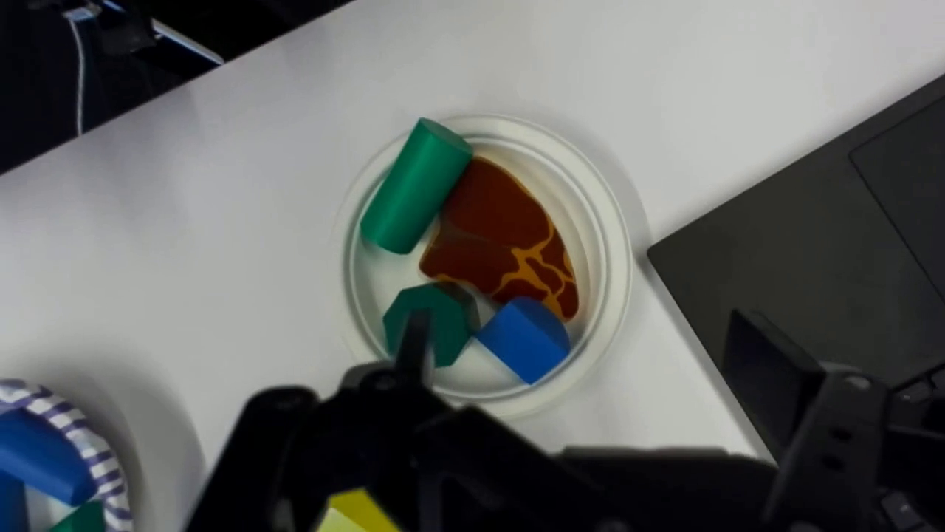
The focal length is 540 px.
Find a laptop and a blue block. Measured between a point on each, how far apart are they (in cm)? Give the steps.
Laptop: pixel (827, 222), depth ≈ 24.5 cm
Blue block: pixel (526, 340), depth ≈ 24.5 cm
Offset in the image plane ≈ 14.6 cm
Depth offset = 24.5 - 24.5 = 0.0 cm
Total distance = √(offset in the image plane² + depth offset²) = √(14.6² + 0.0²) = 14.6 cm
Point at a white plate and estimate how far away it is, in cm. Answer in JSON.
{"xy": [619, 259], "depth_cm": 25.9}
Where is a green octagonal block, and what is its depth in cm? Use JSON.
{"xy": [448, 326], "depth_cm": 24.0}
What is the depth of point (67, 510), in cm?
31.8
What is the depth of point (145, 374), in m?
0.31
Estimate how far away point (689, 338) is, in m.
0.26
